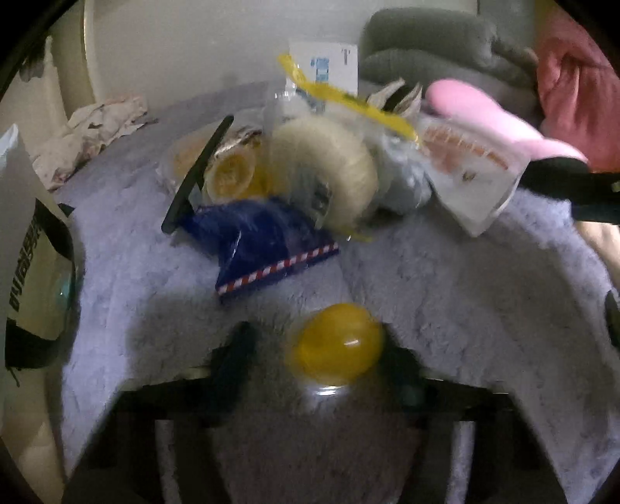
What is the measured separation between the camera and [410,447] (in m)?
0.081

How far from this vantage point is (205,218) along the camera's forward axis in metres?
0.127

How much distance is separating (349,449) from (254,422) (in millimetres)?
46

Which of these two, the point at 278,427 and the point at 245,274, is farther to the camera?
the point at 245,274

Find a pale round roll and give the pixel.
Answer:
[329,175]

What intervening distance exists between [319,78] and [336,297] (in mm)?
158

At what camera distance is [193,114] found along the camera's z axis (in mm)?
472

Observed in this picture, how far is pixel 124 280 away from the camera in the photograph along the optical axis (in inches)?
5.66

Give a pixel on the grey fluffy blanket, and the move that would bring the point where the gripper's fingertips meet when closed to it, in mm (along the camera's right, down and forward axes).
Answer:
(446, 295), offset (85, -15, 5)

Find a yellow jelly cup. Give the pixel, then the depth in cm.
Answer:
[334, 351], 9.1 cm

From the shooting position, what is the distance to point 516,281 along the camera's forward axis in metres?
0.139

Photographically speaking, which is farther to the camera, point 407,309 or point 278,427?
point 407,309

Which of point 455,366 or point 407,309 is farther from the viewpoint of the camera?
point 407,309

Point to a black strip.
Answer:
(198,175)

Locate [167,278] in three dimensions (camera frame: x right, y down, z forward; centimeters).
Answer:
(-10.2, 1.0, 14.6)

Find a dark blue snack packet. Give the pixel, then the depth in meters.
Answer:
[267, 240], 0.128 meters

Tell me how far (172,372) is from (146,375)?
0.064 ft

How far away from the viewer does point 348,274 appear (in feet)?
0.483

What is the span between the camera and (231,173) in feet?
0.516

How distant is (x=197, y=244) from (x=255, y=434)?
0.445ft

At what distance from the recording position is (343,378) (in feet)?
0.306

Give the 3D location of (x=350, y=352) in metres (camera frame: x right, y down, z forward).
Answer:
(0.015, 0.035, 0.090)
